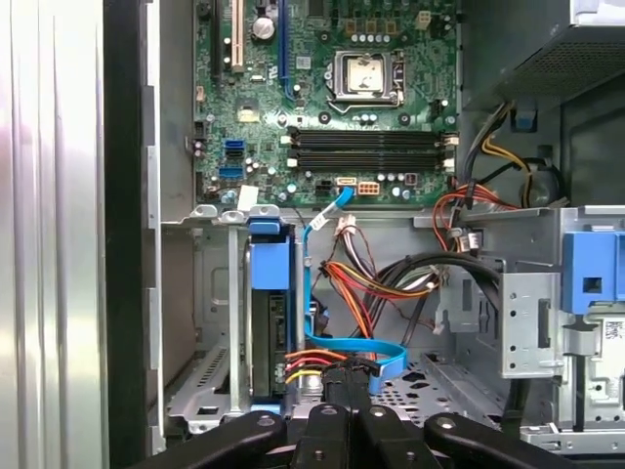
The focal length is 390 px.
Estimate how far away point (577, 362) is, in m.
0.22
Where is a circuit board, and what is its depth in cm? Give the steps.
Location: (324, 97)
Opposite edges: (196, 101), (455, 103)
Size in the image = sqrt((455 - 196)^2 + (103 - 101)^2) = 259 px
Physical size: about 24.6 cm
Distance = focal length * physical size / size in the image = 390 * 24.6 / 259 = 37.0 cm
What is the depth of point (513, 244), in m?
0.27
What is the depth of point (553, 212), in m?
0.23
